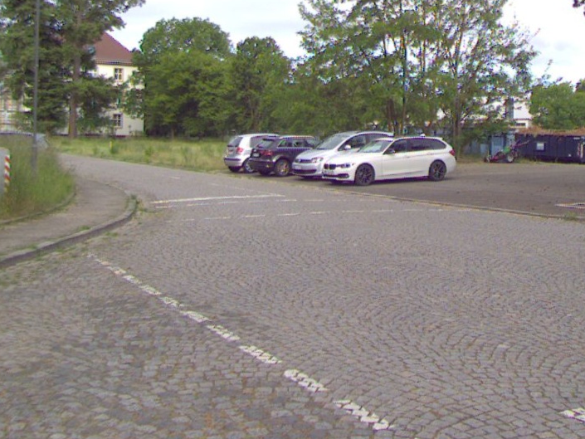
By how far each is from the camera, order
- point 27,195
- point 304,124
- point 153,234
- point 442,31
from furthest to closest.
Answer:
point 442,31 > point 304,124 > point 27,195 > point 153,234

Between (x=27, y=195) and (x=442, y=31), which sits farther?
(x=442, y=31)

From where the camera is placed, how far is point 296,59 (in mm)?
36321

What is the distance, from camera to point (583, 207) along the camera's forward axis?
15.5 m

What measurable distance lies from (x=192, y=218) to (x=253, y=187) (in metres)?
6.44

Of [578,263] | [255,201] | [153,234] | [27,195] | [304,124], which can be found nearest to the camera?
[578,263]

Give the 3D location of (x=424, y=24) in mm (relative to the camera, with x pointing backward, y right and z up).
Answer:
(-33342, 5531, 7837)

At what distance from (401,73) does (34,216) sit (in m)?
26.1

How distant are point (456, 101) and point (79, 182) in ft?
74.9

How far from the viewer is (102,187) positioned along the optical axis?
18.9 meters

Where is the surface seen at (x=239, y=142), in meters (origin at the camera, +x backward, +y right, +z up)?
(-31.86, -2.03, 2.90)

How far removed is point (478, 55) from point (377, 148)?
45.0 feet

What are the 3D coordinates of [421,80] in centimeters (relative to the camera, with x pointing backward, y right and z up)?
(-3894, 630, 650)

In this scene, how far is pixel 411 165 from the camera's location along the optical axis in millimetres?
25871

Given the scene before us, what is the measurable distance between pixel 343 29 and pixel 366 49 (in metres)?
3.19

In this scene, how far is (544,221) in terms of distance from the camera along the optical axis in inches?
526

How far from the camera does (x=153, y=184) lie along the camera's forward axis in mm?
21571

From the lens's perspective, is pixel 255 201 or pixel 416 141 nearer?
pixel 255 201

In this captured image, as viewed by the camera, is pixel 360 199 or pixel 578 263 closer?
pixel 578 263

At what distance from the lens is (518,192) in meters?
19.1

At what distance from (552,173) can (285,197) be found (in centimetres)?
1097

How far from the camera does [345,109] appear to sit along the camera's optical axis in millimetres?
35502

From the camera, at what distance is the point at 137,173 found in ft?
85.0
